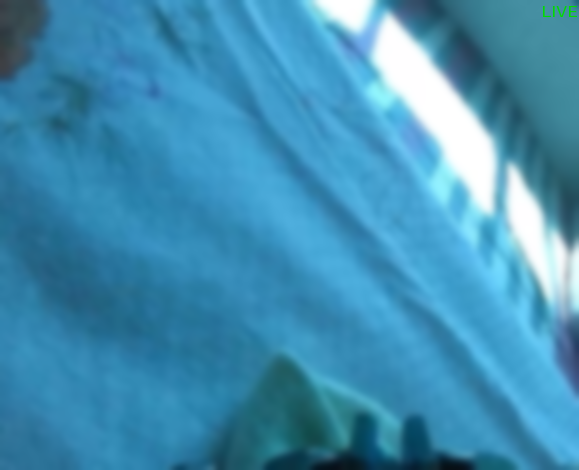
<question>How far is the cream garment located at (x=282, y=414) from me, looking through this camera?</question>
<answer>6.1 inches.</answer>
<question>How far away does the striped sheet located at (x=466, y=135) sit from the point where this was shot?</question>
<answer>47.2 inches.</answer>
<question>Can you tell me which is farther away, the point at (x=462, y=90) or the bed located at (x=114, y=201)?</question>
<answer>The point at (x=462, y=90).</answer>
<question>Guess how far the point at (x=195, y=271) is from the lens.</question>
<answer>6.5 inches.</answer>
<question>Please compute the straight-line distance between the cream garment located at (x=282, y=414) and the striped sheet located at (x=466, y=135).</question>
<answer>45.4 inches.</answer>
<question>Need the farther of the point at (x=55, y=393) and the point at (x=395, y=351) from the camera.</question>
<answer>The point at (x=395, y=351).</answer>
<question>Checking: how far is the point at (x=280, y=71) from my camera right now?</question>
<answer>9.4 inches.</answer>
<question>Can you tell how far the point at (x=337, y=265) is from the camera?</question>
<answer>8.3 inches.</answer>
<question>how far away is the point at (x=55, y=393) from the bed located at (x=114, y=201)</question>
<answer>2.3 inches.</answer>
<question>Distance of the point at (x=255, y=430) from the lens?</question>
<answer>5.9 inches.</answer>
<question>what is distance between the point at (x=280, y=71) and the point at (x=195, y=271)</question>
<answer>4.5 inches.</answer>
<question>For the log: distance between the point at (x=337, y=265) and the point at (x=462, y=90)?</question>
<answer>49.9 inches.</answer>
